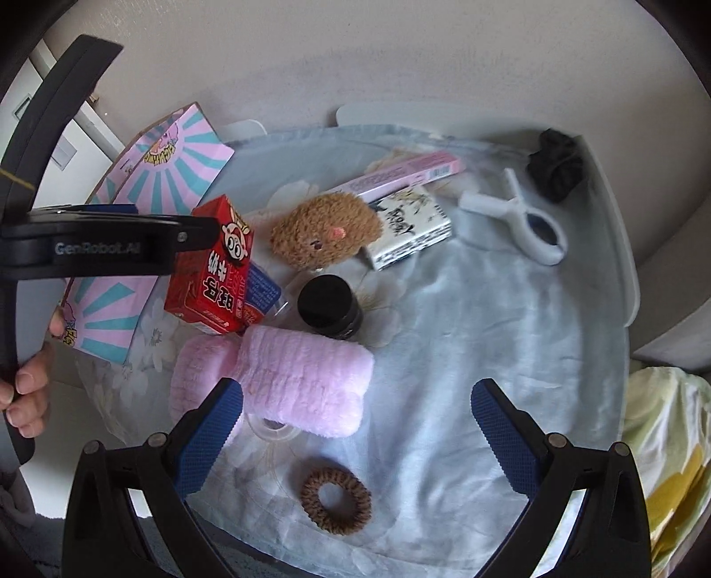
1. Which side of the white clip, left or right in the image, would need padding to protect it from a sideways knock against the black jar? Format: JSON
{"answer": "left"}
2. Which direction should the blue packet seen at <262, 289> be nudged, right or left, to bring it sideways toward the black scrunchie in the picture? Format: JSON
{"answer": "right"}
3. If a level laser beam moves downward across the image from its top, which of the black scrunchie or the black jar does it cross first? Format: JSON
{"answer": "the black scrunchie"}
